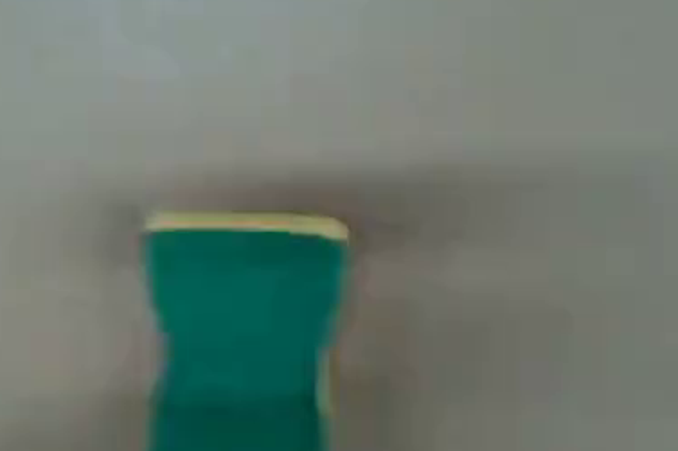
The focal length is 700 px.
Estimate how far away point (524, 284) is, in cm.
26.4
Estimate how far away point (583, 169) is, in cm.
25.1
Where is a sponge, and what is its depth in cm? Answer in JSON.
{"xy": [245, 356], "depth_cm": 25.1}
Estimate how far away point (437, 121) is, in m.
0.25
